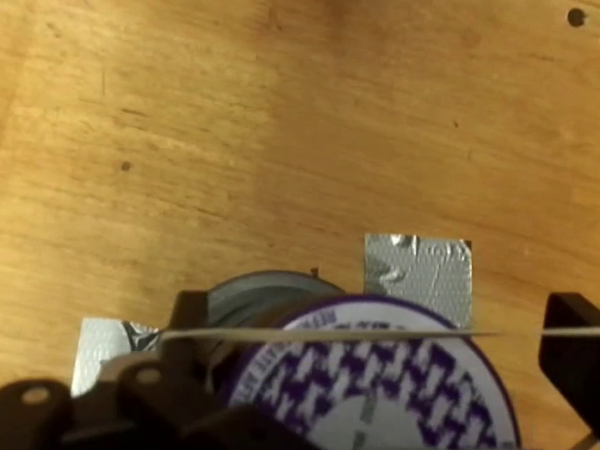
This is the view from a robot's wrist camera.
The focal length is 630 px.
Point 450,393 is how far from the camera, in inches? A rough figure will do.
About 7 inches.
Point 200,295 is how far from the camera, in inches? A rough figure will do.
Maybe 6 inches.
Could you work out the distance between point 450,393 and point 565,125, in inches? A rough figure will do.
Just about 7 inches.
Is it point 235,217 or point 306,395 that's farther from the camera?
Farther: point 235,217
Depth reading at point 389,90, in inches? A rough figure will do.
I'd estimate 11 inches.
